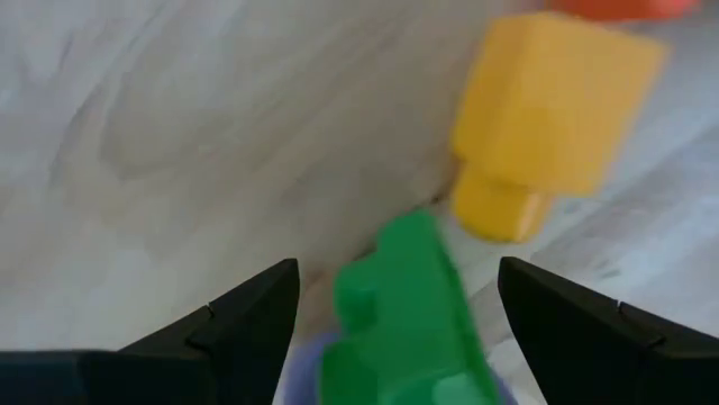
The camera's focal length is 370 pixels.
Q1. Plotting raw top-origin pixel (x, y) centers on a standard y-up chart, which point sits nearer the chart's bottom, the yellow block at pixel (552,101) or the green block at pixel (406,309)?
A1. The yellow block.

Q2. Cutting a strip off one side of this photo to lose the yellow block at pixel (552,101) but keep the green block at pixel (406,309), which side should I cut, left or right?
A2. Right.

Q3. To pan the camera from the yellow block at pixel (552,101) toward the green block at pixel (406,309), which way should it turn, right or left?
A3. Left.

